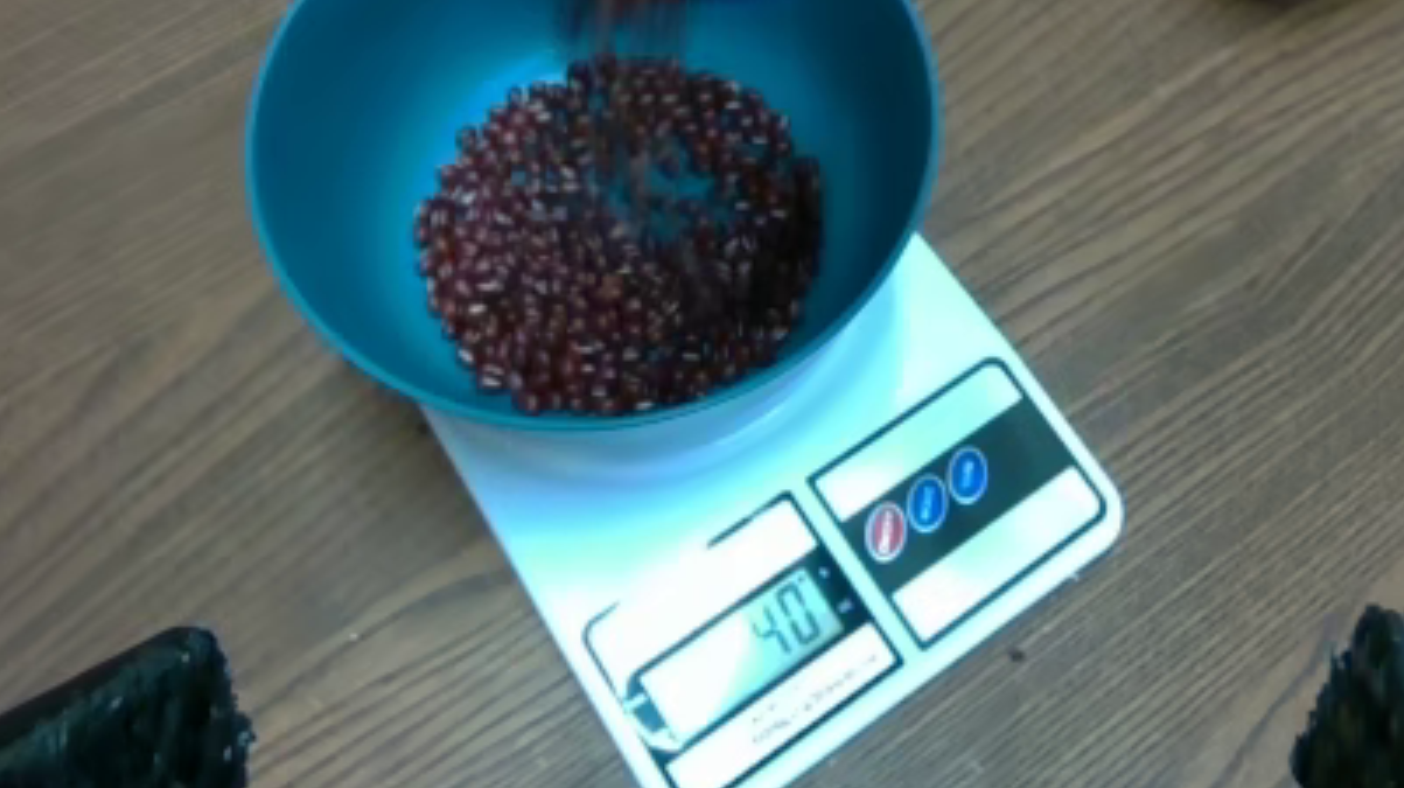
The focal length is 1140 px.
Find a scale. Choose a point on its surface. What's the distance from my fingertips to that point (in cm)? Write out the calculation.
Where the fingertips would meet: pixel (783, 697), depth ≈ 9.5 cm
Scale: pixel (779, 548), depth ≈ 31.2 cm
Forward = object depth − fingertip depth = 31.2 − 9.5 = 21.7 cm
Right of the fingertips ≈ -0.3 cm
Down from the fingertips ≈ 3.6 cm
Distance = √(forward² + right² + down²) = √(21.7² + (-0.3)² + 3.6²) = 22.0 cm
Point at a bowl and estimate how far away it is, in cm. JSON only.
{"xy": [421, 26], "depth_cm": 32.1}
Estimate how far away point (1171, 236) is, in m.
0.38
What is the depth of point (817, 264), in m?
0.32
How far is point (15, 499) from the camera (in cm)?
33.6
